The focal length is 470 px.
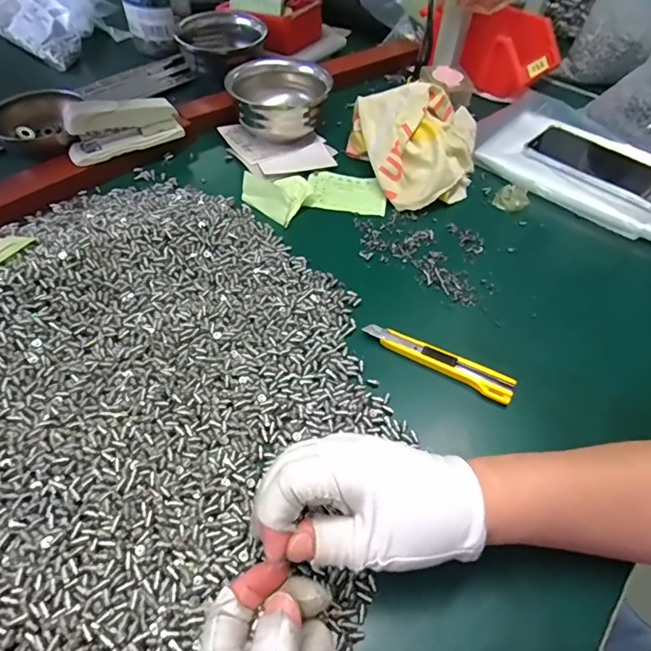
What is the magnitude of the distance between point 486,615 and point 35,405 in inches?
13.39

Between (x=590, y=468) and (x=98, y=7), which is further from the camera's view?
(x=98, y=7)

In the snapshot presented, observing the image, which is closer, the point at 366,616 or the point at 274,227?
the point at 366,616

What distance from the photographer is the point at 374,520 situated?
0.767 ft

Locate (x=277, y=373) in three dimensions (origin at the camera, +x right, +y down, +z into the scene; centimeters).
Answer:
(-3.9, 3.9, 38.4)

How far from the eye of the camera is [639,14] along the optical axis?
0.609 m

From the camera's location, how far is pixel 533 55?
0.719 meters

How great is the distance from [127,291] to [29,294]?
0.077 meters

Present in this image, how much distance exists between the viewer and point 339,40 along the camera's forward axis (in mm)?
754

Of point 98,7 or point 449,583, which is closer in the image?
point 449,583

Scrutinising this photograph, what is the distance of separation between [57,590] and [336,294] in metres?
0.297

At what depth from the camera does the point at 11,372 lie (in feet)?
1.197

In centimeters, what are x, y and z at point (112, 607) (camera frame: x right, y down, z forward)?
(-12.2, 16.1, 26.9)

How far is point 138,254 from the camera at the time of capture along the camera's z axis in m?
0.429

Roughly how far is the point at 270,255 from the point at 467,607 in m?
0.329

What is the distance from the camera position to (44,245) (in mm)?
424

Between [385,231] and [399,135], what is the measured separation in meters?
0.114

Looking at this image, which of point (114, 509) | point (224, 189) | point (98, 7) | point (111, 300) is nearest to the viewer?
point (114, 509)

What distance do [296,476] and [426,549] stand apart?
0.248 ft

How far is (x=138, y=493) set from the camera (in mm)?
312

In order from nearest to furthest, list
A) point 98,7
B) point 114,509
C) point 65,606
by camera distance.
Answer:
point 65,606
point 114,509
point 98,7

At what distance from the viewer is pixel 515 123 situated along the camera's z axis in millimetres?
622

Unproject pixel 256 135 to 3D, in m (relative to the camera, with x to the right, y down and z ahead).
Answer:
(-0.086, -0.238, 0.592)
